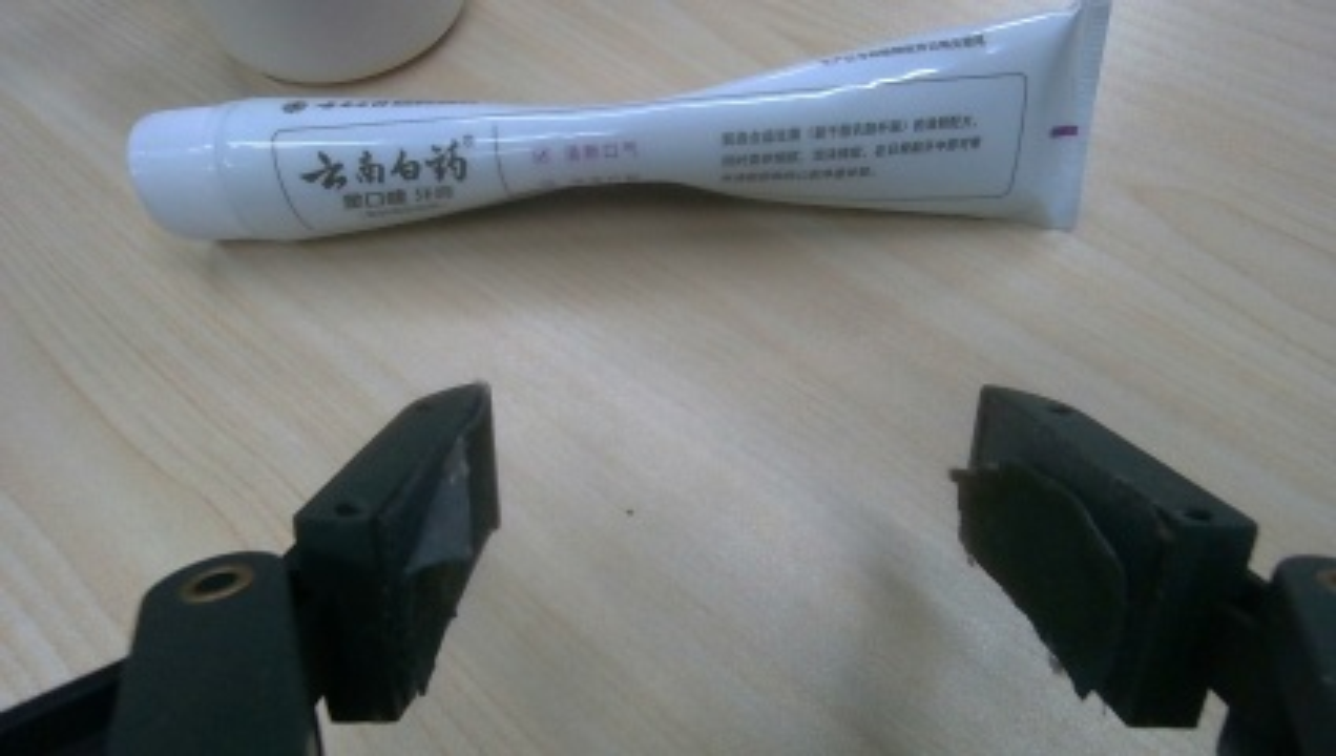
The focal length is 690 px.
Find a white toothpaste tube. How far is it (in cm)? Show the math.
Position in the image: (612, 143)
Endpoints: (136, 126), (1091, 114)
Size in the image = sqrt((1091 - 136)^2 + (126 - 114)^2) = 955 px
Physical size ≈ 19.3 cm
Distance from the camera = focal length * physical size / size in the image = 690 * 19.3 / 955 = 13.9 cm
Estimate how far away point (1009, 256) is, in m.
0.152
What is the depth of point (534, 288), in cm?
15.0
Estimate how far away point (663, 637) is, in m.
0.115
